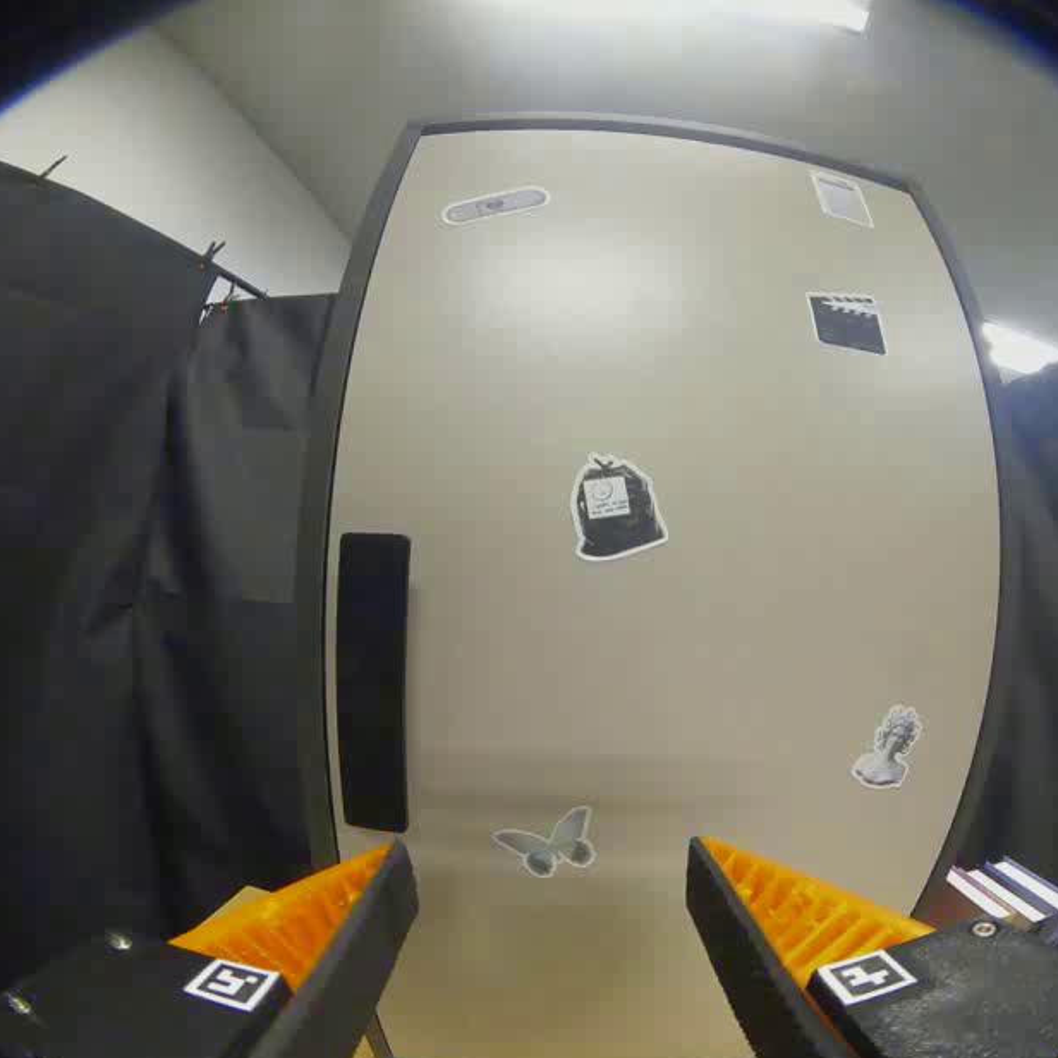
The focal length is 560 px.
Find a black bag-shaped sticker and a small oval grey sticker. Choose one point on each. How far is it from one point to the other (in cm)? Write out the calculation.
Black bag-shaped sticker: at (619, 509), depth ≈ 24.6 cm
Small oval grey sticker: at (495, 205), depth ≈ 23.7 cm
Offset across the image ≈ 22.0 cm
Depth offset = 24.6 - 23.7 = 0.9 cm
Distance = √(offset across the image² + depth offset²) = √(22.0² + 0.9²) = 22.0 cm
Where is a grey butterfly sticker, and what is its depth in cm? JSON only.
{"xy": [547, 844], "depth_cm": 26.0}
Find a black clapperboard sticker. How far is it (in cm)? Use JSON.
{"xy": [847, 323], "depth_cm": 23.6}
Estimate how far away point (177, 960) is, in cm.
6.0
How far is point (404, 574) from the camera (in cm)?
22.3
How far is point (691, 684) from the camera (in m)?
0.251
